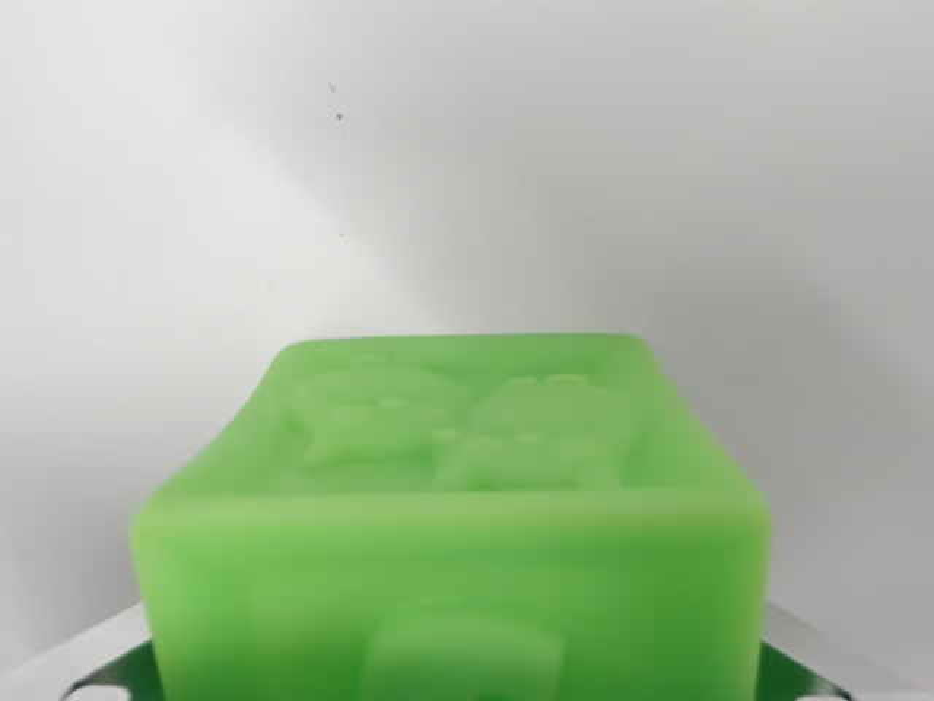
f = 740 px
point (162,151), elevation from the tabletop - 0.000m.
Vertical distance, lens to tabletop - 0.107m.
